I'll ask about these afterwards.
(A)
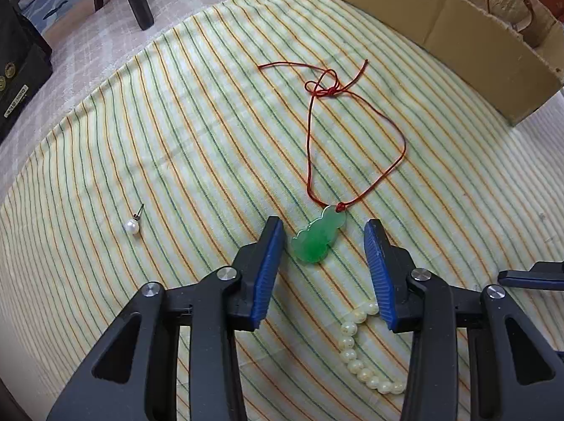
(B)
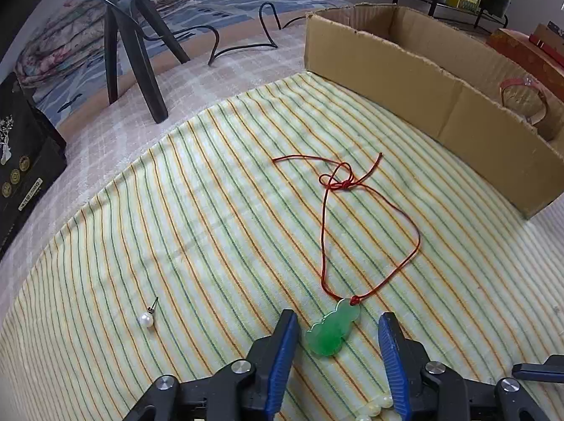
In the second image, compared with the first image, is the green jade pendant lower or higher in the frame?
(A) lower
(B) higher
(A) lower
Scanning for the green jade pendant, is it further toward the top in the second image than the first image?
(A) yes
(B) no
(B) no
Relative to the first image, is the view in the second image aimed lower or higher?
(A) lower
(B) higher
(B) higher
